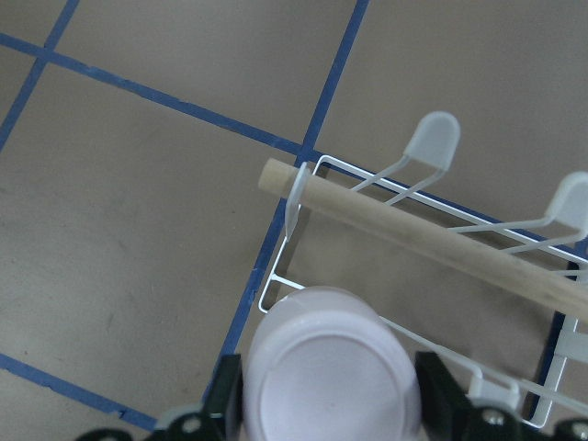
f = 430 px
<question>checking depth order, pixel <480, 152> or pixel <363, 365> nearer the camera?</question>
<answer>Pixel <363, 365></answer>
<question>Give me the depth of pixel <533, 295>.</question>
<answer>Around 166 millimetres</answer>
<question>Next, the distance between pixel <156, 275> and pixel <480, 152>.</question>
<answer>Around 280 millimetres</answer>
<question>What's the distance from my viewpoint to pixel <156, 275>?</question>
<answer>Around 335 millimetres</answer>
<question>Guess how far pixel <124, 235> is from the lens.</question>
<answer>Around 339 millimetres</answer>
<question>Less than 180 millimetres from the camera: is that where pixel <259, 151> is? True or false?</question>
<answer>False</answer>
